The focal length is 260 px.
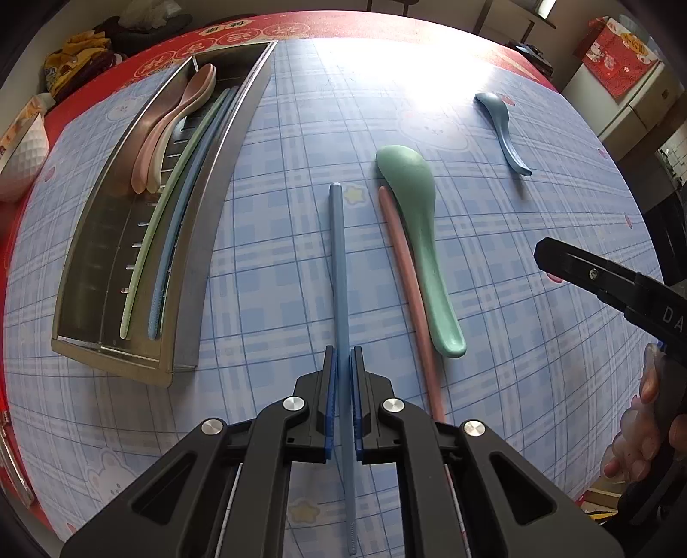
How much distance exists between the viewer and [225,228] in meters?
0.15

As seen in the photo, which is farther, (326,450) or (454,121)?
(454,121)

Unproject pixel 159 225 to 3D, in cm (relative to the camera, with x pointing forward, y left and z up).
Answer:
(14.2, 12.0, 3.9)

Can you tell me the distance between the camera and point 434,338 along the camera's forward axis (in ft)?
0.41

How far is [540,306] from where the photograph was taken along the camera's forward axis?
150 millimetres

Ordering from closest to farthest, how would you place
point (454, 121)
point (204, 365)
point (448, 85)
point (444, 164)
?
point (204, 365)
point (444, 164)
point (454, 121)
point (448, 85)

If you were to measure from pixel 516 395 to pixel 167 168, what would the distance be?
294mm

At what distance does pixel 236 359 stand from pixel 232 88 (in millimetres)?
233

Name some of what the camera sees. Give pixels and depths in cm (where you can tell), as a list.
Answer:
- green spoon (412, 232): 14.6 cm
- white dimpled bowl (22, 159)
- blue spoon (503, 129): 19.5 cm
- pink spoon (153, 139): 13.6 cm
- red box (618, 56)
- blue chopstick (339, 266): 14.3 cm

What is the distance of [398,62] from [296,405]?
0.35m

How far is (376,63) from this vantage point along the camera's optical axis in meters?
0.22

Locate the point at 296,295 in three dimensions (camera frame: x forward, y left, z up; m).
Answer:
(0.138, 0.023, -0.005)

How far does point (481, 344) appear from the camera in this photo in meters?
0.14

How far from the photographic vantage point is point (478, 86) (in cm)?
23.4

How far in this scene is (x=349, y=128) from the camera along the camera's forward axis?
179 millimetres

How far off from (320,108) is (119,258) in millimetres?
193

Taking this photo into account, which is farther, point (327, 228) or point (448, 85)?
point (448, 85)

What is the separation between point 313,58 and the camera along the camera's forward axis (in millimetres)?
216
